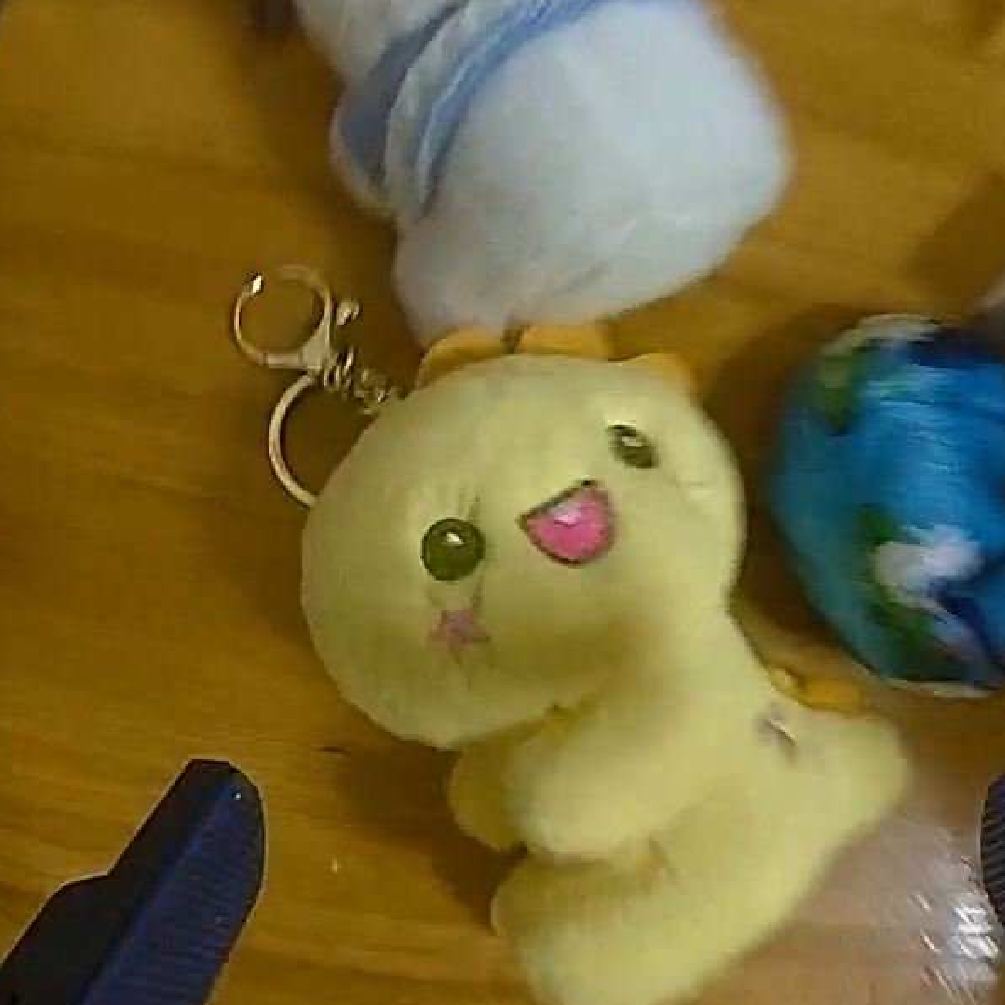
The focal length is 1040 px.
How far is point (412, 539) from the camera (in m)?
0.163
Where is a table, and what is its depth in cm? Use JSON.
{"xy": [68, 416], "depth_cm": 18.7}
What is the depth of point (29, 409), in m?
0.185
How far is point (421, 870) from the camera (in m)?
0.202
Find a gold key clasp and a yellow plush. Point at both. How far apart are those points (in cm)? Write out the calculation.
Gold key clasp: at (305, 382), depth: about 20.0 cm
Yellow plush: at (577, 653), depth: about 16.3 cm
Gap across the image: about 7.3 cm
Depth gap = 20.0 - 16.3 = 3.7 cm
Straight-line distance = sqrt(gap across the image^2 + depth gap^2) = sqrt(7.3^2 + 3.7^2) = 8.2 cm
